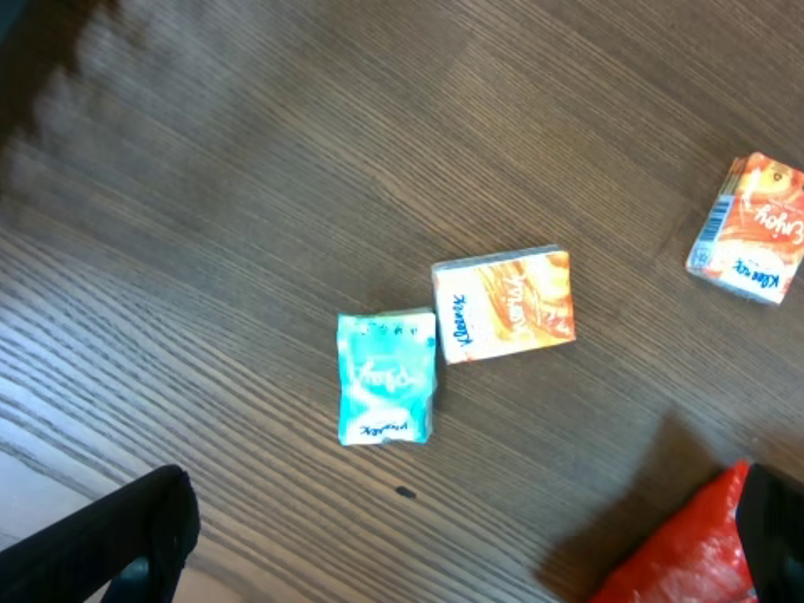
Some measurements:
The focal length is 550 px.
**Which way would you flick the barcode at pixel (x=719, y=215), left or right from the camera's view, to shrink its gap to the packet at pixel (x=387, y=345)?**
left

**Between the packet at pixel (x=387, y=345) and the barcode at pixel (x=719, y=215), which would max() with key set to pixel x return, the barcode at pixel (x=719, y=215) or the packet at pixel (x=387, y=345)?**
the barcode

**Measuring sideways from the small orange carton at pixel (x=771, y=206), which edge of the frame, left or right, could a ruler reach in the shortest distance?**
right

